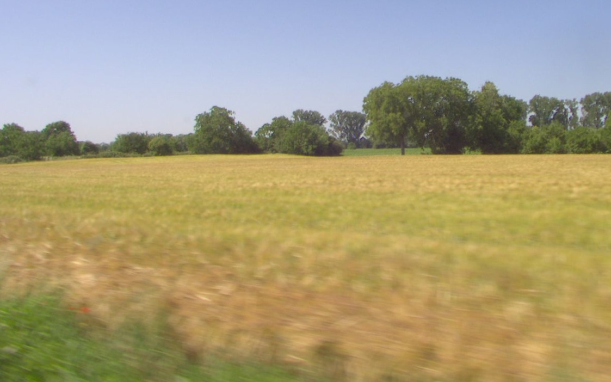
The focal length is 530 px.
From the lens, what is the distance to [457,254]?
22.4 feet

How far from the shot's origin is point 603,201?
12.5 m

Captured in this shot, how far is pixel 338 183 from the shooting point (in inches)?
822

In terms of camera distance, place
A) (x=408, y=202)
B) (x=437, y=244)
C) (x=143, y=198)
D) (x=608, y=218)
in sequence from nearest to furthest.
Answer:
(x=437, y=244), (x=608, y=218), (x=408, y=202), (x=143, y=198)

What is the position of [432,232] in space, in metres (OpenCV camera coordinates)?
(2.38, 0.75, 9.82)

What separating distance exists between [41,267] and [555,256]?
601 cm

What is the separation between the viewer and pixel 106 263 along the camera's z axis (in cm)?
636

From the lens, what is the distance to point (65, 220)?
11631 millimetres

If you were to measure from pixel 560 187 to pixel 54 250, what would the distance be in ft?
46.9

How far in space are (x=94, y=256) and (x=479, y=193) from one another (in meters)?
10.8

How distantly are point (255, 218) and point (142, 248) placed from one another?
5241 mm

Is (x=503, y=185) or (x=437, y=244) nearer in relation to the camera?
(x=437, y=244)

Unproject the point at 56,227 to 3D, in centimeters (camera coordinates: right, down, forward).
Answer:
(-446, 61, 1023)

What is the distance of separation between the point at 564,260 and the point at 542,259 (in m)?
0.27

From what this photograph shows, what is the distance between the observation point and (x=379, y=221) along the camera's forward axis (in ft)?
36.2

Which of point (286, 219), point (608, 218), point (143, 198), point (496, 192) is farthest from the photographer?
point (143, 198)

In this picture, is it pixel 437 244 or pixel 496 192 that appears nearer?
pixel 437 244

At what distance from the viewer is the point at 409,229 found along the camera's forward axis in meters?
10.2

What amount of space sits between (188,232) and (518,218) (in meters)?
6.39

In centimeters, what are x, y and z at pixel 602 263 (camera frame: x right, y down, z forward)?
(361, 86, 621)

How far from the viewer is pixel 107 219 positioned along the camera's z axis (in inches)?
454

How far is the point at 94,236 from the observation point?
871 centimetres

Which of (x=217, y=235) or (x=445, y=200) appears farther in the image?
(x=445, y=200)
